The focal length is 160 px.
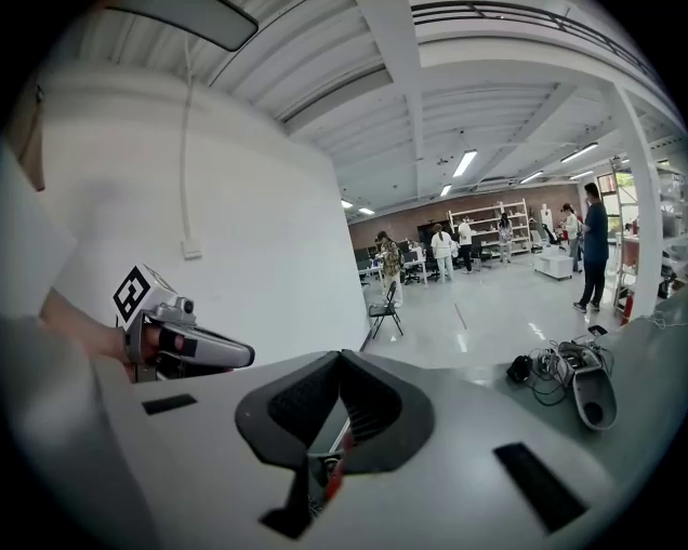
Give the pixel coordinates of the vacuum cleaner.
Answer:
[335, 472]

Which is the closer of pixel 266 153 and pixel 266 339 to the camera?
pixel 266 339

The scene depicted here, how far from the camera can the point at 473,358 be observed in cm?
144.0

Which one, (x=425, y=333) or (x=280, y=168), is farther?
(x=425, y=333)

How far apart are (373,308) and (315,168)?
2.182 meters

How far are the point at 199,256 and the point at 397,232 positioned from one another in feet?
16.080

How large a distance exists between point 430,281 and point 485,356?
3.310 metres

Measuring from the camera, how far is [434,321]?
244.8 cm

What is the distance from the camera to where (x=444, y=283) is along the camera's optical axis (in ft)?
13.008

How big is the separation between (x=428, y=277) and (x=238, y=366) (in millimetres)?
5478

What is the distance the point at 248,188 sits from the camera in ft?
3.106

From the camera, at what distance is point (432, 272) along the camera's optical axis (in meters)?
4.864

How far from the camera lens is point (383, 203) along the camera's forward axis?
493.4cm

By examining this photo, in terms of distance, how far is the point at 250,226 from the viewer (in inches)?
37.45

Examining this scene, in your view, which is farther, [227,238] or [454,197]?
[454,197]

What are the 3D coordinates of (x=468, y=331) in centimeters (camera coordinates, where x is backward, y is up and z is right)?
(-190.5, -79.2, 174.8)

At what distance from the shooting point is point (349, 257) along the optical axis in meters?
2.261

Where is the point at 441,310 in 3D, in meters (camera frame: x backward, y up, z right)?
(-2.702, -0.656, 1.787)
